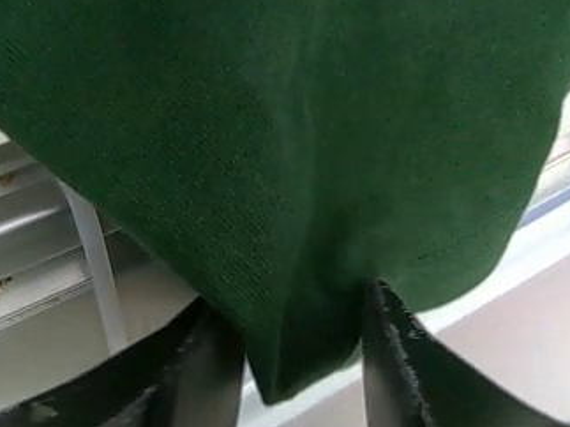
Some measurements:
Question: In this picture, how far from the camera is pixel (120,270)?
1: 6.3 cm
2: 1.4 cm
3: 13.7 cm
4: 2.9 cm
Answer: 3

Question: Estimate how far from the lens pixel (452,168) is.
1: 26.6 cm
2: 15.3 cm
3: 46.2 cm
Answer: 2

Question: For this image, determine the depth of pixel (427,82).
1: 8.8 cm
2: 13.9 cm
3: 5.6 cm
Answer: 2

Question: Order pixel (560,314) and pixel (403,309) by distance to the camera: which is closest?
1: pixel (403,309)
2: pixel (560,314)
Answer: 1

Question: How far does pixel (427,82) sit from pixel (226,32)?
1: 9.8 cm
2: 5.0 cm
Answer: 2

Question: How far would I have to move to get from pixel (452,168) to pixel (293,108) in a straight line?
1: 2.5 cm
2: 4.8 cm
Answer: 2

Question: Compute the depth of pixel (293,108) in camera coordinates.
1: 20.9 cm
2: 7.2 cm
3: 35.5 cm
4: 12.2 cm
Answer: 4

